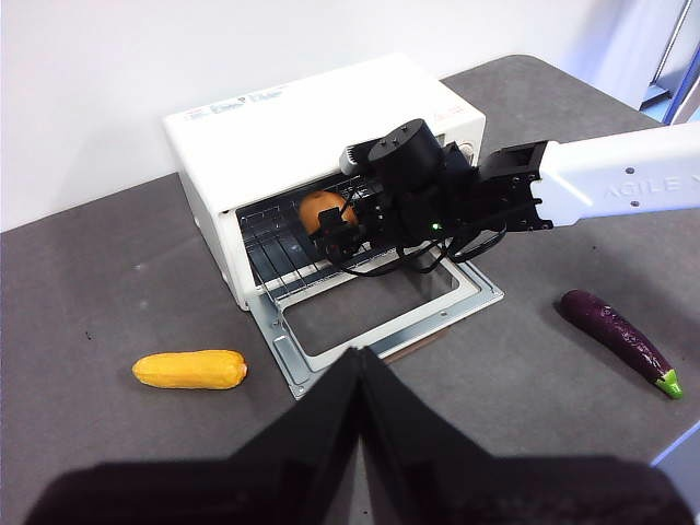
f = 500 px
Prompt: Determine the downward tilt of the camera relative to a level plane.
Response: 48°

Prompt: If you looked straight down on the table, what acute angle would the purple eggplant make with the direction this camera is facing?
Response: 33°

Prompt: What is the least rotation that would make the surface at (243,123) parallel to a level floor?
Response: 0°

